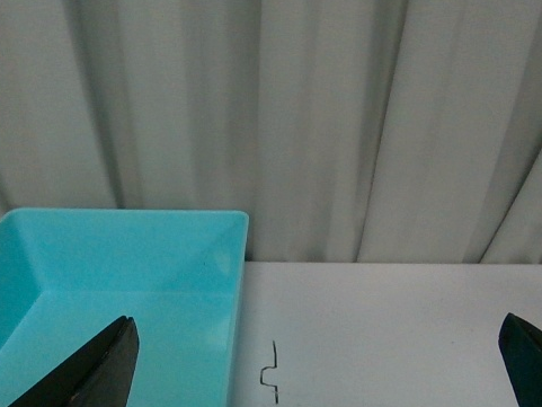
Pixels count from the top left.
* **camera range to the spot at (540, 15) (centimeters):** 40.9
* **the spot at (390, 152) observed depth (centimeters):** 46.6
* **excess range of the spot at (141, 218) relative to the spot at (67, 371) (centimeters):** 37.1
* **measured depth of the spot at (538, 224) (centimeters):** 52.5
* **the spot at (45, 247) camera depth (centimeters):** 46.5
